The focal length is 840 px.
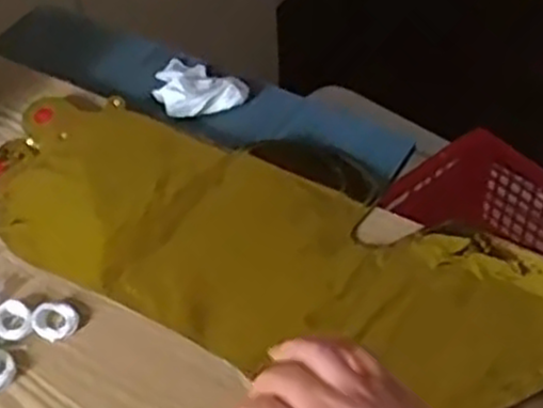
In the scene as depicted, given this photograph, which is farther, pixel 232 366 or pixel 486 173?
pixel 486 173

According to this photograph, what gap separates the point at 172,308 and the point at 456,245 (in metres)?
0.197

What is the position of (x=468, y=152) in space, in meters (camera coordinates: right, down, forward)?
(0.253, -0.066, 1.071)

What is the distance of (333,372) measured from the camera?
1.493ft

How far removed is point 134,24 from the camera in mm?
1711

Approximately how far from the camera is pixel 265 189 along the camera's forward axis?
622 mm

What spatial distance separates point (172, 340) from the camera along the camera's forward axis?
536mm

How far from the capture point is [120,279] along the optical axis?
22.58 inches

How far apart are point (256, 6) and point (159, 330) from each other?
120.5 cm

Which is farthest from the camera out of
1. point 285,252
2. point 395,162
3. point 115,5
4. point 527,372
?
point 115,5

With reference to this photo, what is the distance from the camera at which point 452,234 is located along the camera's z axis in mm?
587

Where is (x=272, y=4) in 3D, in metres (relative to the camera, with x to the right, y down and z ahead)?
(0.002, -0.397, 1.662)

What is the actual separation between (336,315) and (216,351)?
8.0 cm

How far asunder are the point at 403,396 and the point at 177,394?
0.146m

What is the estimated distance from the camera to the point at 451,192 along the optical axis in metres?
1.103

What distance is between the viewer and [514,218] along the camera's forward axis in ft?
3.489

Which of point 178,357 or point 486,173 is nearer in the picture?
point 178,357

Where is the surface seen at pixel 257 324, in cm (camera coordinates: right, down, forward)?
(-0.9, 7.7, 53.9)

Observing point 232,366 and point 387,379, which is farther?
point 232,366

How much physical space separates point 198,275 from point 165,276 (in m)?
0.023

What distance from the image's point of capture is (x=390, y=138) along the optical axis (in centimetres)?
67.6

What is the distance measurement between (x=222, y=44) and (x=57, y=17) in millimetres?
936

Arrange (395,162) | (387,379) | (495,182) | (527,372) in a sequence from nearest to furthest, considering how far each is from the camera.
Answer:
(387,379)
(527,372)
(395,162)
(495,182)
